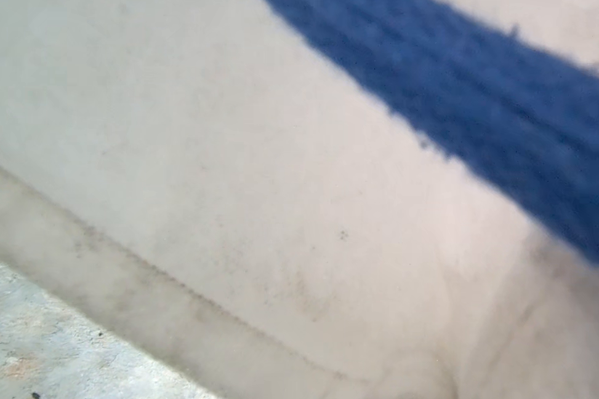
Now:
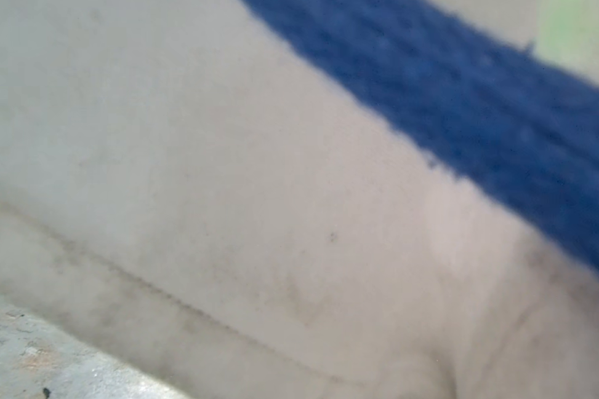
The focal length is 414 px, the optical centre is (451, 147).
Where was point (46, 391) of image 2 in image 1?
[35, 396]
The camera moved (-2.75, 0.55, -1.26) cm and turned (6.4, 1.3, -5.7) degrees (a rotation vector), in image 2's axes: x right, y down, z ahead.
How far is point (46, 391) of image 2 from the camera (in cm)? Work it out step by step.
Same point in image 1: (35, 396)
Lens distortion: small, but non-square pixels can throw off triangulation
Depth by eye ≈ 20.4 cm
